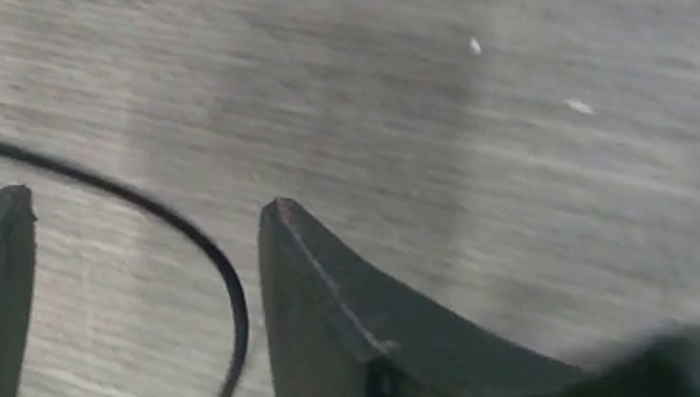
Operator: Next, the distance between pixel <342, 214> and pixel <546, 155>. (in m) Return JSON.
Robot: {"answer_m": 0.041}
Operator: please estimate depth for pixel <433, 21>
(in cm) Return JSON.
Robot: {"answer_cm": 16.4}
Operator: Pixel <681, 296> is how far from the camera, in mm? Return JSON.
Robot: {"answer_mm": 168}
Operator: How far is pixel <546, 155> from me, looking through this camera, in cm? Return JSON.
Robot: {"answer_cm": 16.6}
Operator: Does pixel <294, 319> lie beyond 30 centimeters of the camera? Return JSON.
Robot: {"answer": false}
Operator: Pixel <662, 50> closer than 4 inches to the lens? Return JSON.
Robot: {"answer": false}
